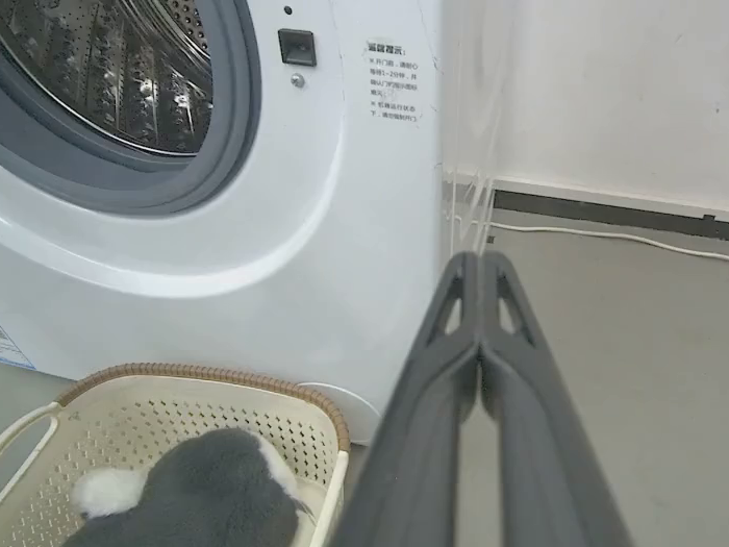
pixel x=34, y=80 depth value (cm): 55.1
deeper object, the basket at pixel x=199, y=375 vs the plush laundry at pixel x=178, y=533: basket
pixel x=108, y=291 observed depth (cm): 55.1
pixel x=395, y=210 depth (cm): 36.4
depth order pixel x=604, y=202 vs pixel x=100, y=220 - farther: pixel x=604, y=202
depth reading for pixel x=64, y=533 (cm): 56.8
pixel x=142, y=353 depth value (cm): 61.8
